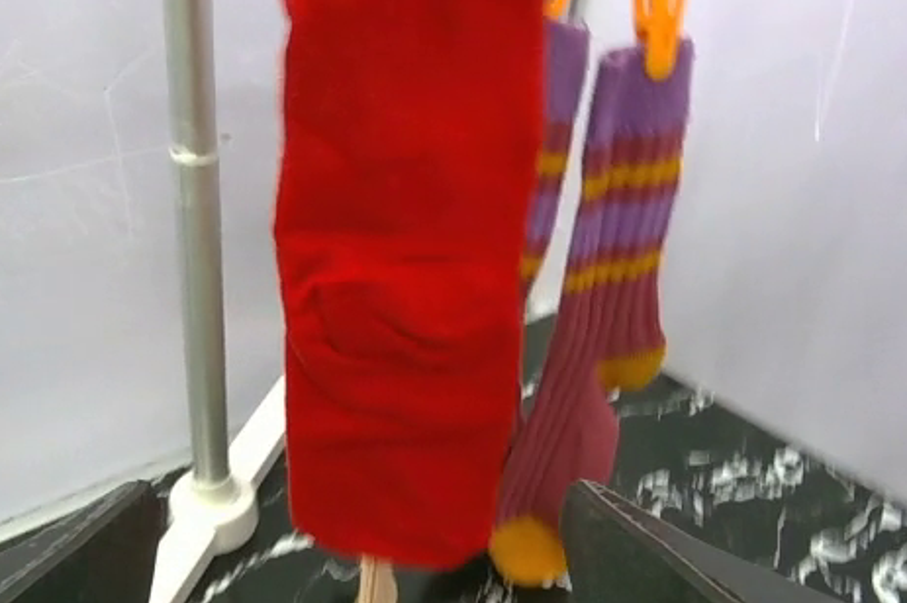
> If your gaze crosses the photo side to side and lands on the red sock seen at (414, 57) earlier than the patterned sock seen at (631, 194), which edge is it heading toward, left or right? Answer in JSON.
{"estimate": "right"}
> Quick one: tapping the red sock seen at (414, 57) to move it farther from the patterned sock seen at (631, 194). right or left side, as seen in the image? Answer in JSON.
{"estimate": "right"}
> With one ping from a sonar on the camera, would it pick up the echo off the red sock seen at (414, 57) after the one off the patterned sock seen at (631, 194)? Answer in JSON.
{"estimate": "no"}
